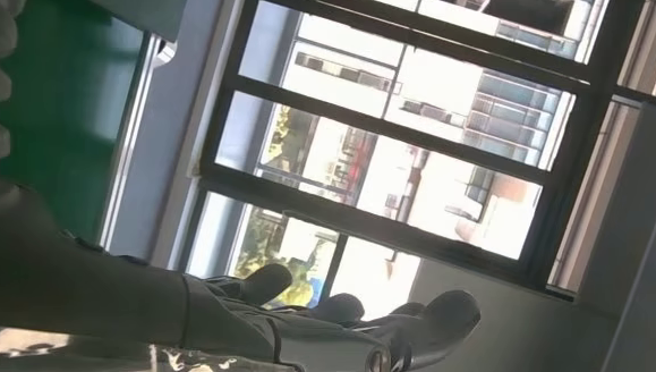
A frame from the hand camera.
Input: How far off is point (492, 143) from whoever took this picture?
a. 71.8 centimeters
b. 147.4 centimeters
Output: b. 147.4 centimeters
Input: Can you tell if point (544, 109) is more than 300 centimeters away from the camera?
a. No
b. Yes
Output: a. No
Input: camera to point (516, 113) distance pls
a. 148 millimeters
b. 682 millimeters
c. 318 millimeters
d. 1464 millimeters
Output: d. 1464 millimeters
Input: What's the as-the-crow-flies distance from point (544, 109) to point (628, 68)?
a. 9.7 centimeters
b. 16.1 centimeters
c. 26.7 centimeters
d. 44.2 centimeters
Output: c. 26.7 centimeters
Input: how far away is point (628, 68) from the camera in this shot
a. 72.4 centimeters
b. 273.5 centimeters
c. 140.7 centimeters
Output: c. 140.7 centimeters
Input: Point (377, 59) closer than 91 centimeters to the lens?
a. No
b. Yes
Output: a. No
